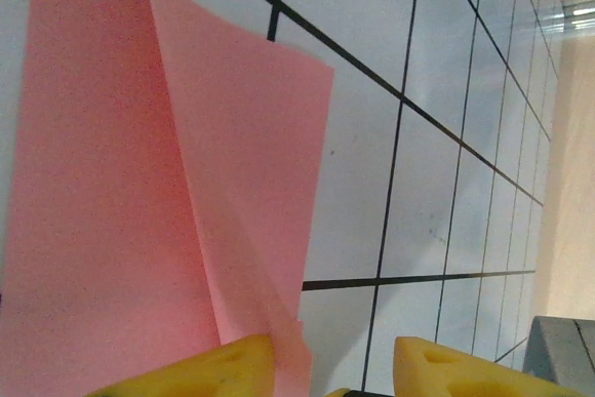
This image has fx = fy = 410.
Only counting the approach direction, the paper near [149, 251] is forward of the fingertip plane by 1.0 inches.
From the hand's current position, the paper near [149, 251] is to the left.
